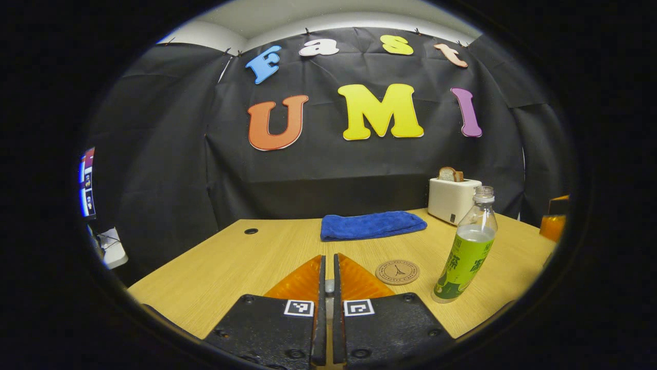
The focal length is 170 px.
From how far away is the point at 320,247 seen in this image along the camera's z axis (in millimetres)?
409

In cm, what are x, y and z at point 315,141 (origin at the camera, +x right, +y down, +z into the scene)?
(-5.5, -20.6, 65.9)

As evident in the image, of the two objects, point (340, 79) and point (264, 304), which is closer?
point (264, 304)

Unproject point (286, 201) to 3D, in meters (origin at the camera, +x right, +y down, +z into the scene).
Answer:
(-0.177, 0.079, 0.679)

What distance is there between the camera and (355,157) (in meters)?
0.63

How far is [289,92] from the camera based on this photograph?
0.69 m

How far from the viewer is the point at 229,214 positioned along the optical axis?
0.72m

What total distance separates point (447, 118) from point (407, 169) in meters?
0.35

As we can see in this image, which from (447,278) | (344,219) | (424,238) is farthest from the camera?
(344,219)

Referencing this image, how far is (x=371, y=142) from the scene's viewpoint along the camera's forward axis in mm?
621

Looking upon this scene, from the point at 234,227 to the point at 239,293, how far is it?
1.369 ft

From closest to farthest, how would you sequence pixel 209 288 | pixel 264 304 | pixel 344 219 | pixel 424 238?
1. pixel 264 304
2. pixel 209 288
3. pixel 424 238
4. pixel 344 219

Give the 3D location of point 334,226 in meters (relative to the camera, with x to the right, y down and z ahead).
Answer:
(0.019, 0.147, 0.496)

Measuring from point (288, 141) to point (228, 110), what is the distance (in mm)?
454

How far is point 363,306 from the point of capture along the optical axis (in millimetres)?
59

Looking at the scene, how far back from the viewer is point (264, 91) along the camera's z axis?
0.71 metres

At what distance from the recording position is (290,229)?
1.796ft

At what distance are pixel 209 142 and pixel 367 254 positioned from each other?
2.992 feet

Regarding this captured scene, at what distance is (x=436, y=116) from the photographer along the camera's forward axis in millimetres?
556

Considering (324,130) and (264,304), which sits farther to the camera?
(324,130)

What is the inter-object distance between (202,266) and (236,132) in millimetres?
693

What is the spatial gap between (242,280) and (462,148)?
3.033 feet

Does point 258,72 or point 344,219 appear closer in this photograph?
point 344,219
